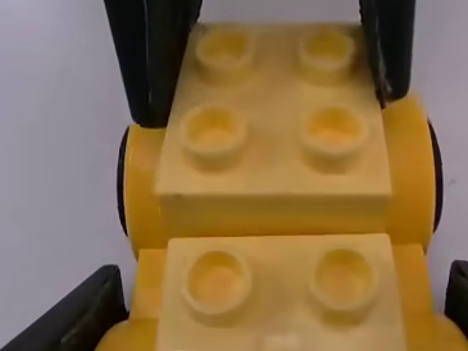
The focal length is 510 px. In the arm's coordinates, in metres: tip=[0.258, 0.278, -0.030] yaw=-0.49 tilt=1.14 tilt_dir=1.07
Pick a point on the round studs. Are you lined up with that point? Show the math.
Round studs: pixel (334, 130)
Where the gripper would land if it went straight down: (288, 293)
Error right in the picture ≈ 0.007 m
Error up in the picture ≈ 0.013 m
Picture right, in the arm's axes = (cos(yaw), sin(yaw)) = (cos(-0.49), sin(-0.49)) = (0.882, -0.471)
Picture up, in the arm's axes = (-sin(yaw), cos(yaw)) = (0.471, 0.882)
Move = error right · picture right + error up · picture up = 0.007 · (0.882, -0.471) + 0.013 · (0.471, 0.882) = (0.012, 0.008) m
New position = tip + move = (0.258, 0.278) + (0.012, 0.008) = (0.270, 0.286) m
Length of the move = √(0.012² + 0.008²) = 0.014 m
Lined up (within 0.02 m)? 0.014 < 0.02, so yes
